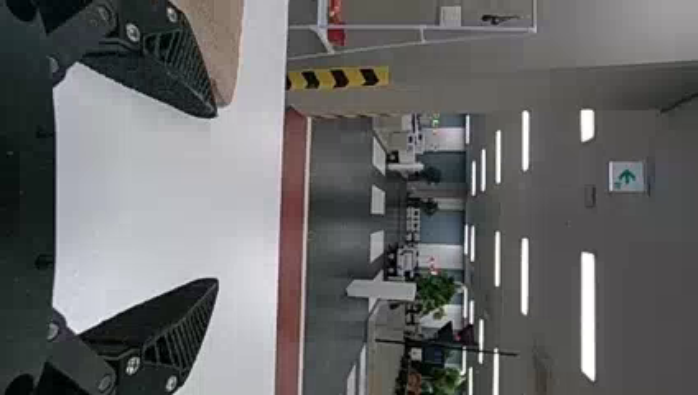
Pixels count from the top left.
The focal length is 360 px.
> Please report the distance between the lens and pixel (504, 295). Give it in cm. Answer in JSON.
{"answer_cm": 730.7}
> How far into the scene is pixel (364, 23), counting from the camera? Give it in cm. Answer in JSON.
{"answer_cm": 219.8}
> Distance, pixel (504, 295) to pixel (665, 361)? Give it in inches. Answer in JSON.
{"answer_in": 198.7}
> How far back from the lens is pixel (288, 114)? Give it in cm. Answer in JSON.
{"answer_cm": 280.1}
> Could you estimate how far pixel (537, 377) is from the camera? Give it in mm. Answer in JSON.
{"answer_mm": 5043}
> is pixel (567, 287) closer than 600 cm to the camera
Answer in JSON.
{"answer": true}
